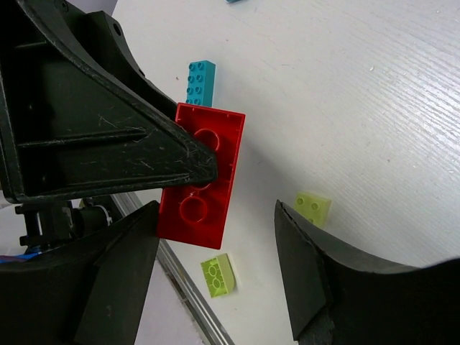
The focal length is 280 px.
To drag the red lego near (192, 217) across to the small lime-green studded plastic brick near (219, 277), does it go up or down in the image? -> down
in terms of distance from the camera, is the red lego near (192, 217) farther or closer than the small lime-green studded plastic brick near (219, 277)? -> closer
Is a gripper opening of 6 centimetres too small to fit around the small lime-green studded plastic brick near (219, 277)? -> No
